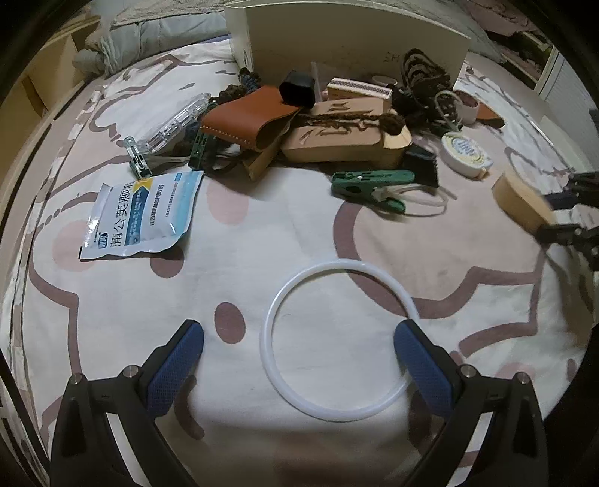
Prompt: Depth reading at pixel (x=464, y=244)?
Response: 5.0 inches

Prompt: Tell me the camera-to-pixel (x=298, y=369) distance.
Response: 3.8 inches

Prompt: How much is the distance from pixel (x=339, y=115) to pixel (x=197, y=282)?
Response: 5.7 inches

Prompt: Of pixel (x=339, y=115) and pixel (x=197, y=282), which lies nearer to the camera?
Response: pixel (x=197, y=282)

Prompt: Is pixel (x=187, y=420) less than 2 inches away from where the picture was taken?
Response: no

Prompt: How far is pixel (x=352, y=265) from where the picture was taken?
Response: 4.8 inches

